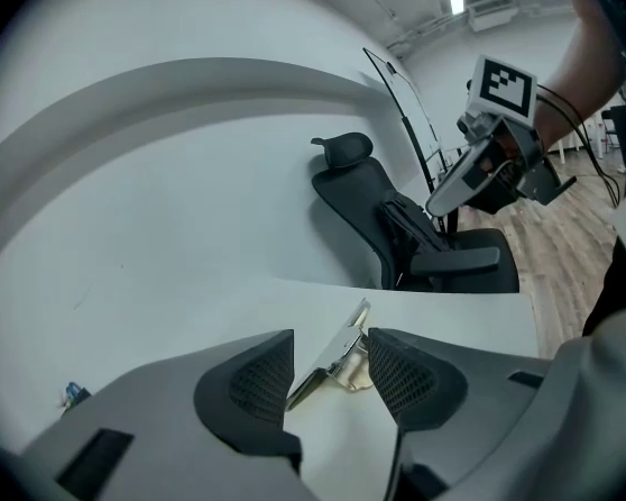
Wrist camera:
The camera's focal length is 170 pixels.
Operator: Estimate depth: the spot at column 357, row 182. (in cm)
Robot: 76.1 cm
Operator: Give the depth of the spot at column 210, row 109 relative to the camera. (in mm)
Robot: 495 mm
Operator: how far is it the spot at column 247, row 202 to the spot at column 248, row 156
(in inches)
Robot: 7.4 in
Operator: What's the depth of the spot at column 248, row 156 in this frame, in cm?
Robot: 59.1 cm
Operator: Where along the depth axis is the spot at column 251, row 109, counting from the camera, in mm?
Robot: 600 mm
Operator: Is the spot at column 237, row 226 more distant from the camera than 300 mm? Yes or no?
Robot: yes
